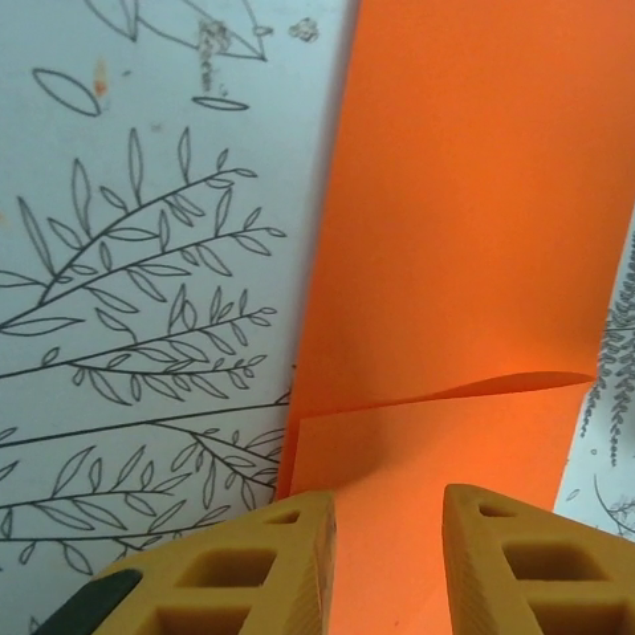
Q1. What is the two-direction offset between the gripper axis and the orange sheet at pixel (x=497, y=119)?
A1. To line the gripper up with the orange sheet at pixel (x=497, y=119) in its own frame, it should move 2.1 centimetres right and 6.3 centimetres up.

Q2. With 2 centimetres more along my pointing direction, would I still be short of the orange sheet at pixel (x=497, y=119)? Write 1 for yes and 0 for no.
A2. 1

